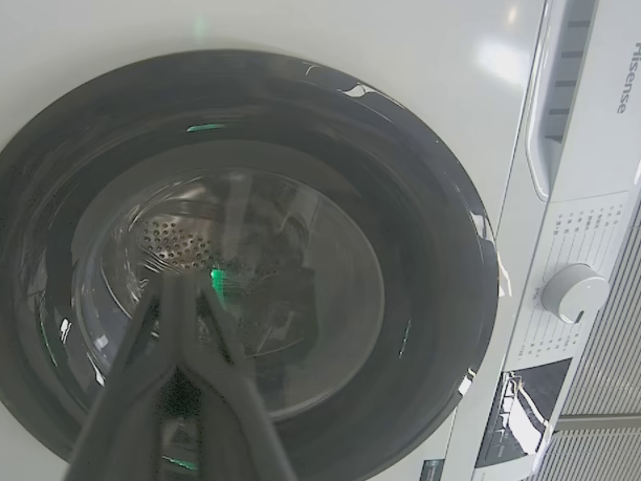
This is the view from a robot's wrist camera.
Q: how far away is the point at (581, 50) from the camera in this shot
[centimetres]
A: About 39 cm
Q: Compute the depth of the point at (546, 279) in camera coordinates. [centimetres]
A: About 50 cm
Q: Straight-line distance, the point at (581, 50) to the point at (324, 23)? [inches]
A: About 7 in
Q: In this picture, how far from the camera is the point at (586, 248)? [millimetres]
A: About 489 mm
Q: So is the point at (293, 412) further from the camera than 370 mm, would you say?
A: Yes
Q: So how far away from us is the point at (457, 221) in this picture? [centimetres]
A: About 41 cm
